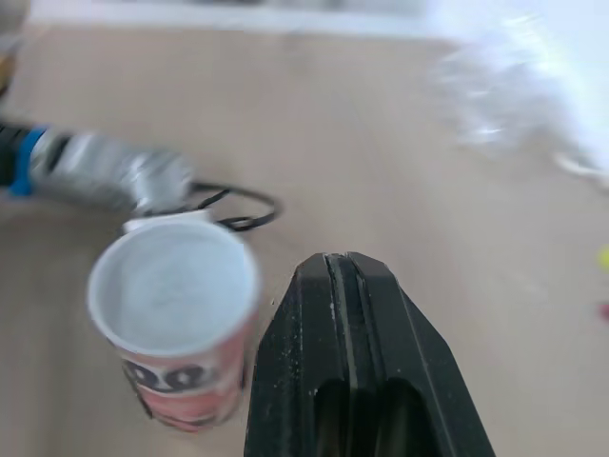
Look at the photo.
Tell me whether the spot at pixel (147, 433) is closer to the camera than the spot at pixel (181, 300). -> nope
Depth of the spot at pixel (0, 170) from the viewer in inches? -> approximately 10.5 in
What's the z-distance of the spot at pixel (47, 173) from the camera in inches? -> approximately 10.8 in
